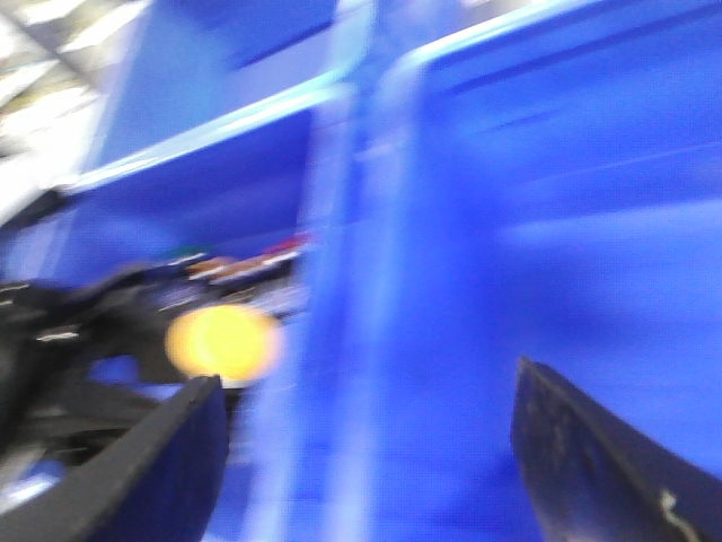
Work out how far point (520, 184) is from the camera's viewpoint. I need it in centimeters. Roughly is fine.
46 cm
Work out how far point (598, 24) is from the camera's viewpoint. I need it in centimeters. Roughly is fine.
31 cm
Work out how far point (395, 404) is from the camera's viewpoint. I need it in centimeters. Roughly is fine.
30 cm
Work out how far point (238, 117) is from the camera's viewpoint. I need it in centimeters. Roughly is fine.
46 cm
Work out how far point (254, 41) is from the camera's viewpoint. I need it in centimeters. Roughly is fine.
81 cm
Work out how far point (513, 242) is from the camera's viewpoint. I need it in centimeters. Roughly is fine.
45 cm
Tell me the distance from the camera to point (199, 492). I need it in centimeters. Roughly is fine.
10 cm
